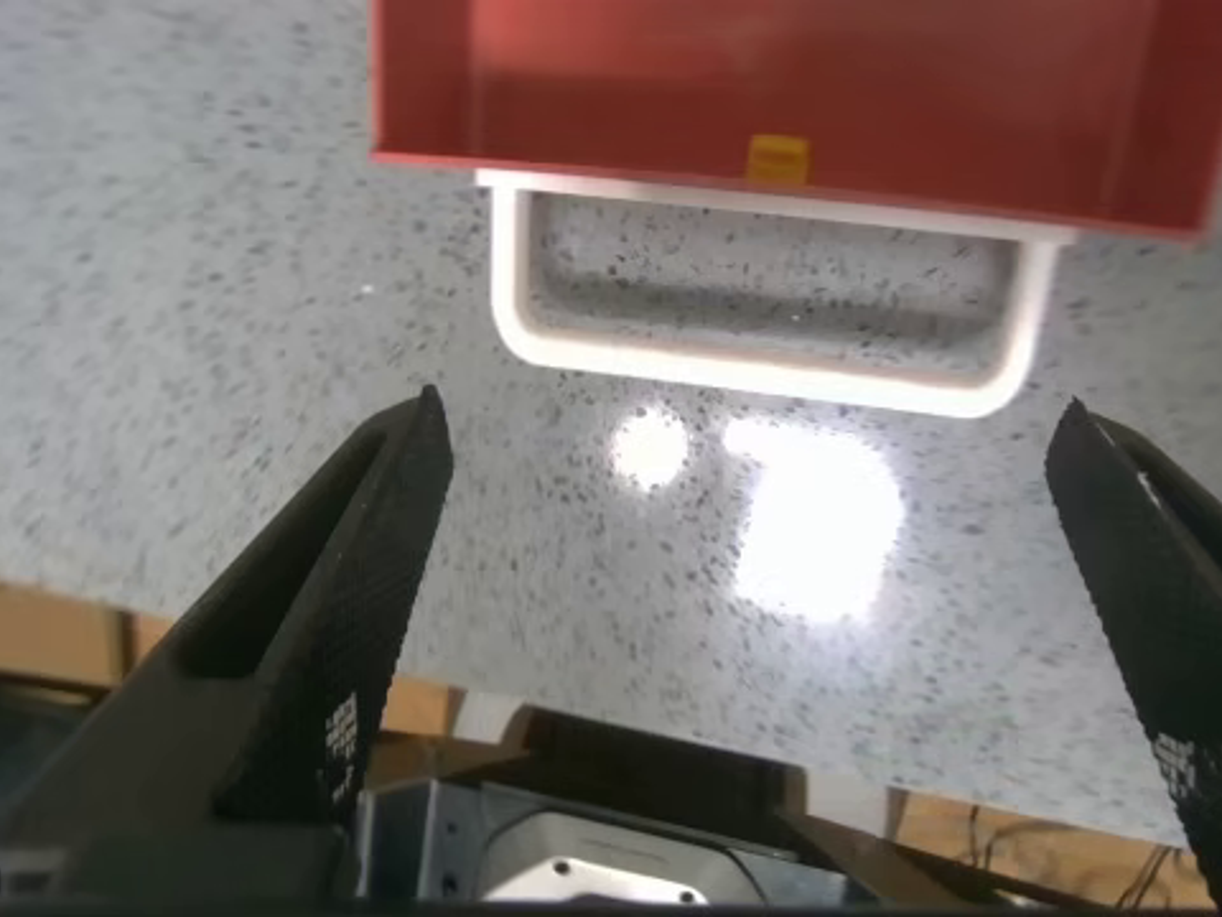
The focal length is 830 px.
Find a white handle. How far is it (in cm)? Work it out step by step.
Pixel: (729, 368)
Edge pixels: (493, 266), (1039, 324)
Size in the image = √((1039 - 493)² + (324 - 266)²) = 549 px
Actual size ≈ 14.8 cm
Distance from the camera = focal length · actual size / size in the image = 830 · 14.8 / 549 = 22.4 cm
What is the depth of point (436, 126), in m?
0.229
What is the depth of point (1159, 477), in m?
0.101
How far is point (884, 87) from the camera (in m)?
0.237
